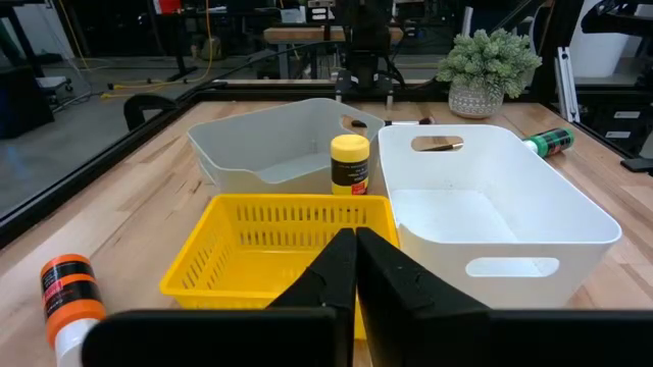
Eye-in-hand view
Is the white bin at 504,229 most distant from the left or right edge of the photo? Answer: Left.
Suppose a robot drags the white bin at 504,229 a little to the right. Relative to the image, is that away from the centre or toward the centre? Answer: Away from the centre.
